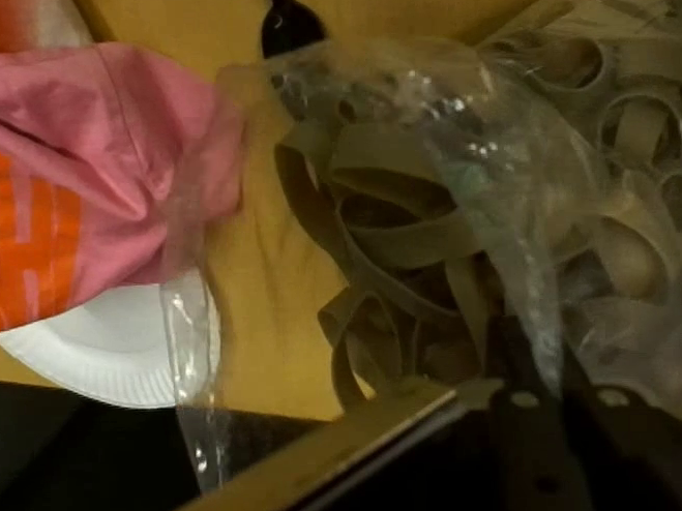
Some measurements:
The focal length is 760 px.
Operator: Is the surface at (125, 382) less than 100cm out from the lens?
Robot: Yes.
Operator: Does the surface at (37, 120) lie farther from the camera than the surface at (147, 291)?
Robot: No.
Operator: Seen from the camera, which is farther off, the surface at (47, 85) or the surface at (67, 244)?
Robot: The surface at (67, 244).
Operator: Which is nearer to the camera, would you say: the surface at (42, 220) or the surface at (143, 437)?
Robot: The surface at (42, 220).
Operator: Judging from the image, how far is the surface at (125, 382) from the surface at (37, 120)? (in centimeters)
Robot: 24.7cm.
